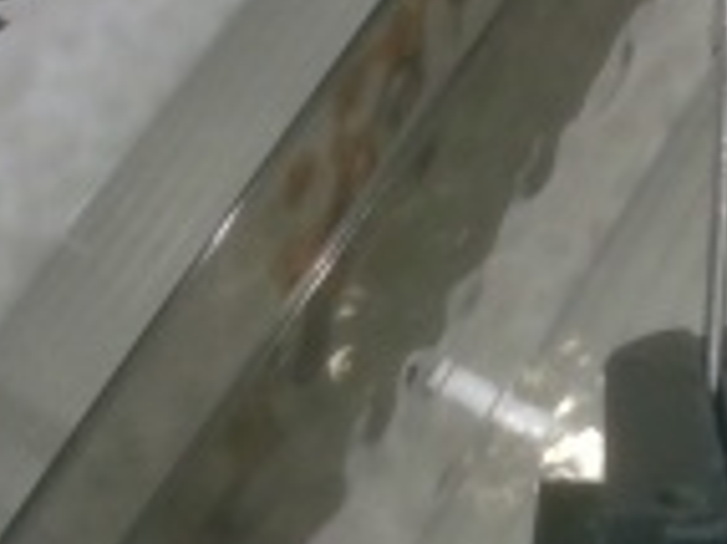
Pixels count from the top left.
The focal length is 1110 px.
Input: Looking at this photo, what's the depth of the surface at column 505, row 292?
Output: Relative to the camera, the surface at column 505, row 292 sits at a depth of 0.280m.
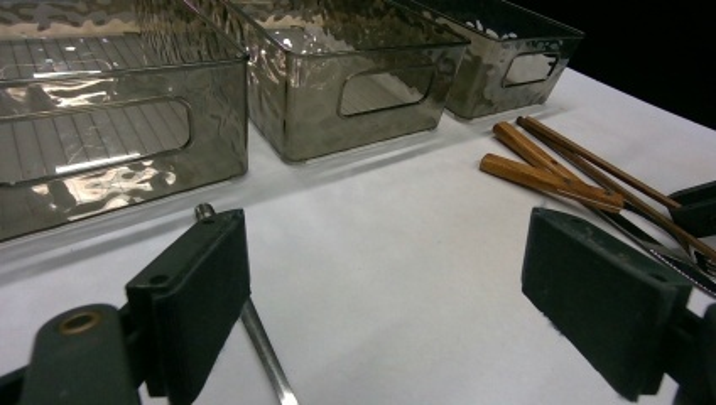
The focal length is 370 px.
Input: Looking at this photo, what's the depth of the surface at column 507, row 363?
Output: Relative to the camera, the surface at column 507, row 363 sits at a depth of 0.165m.
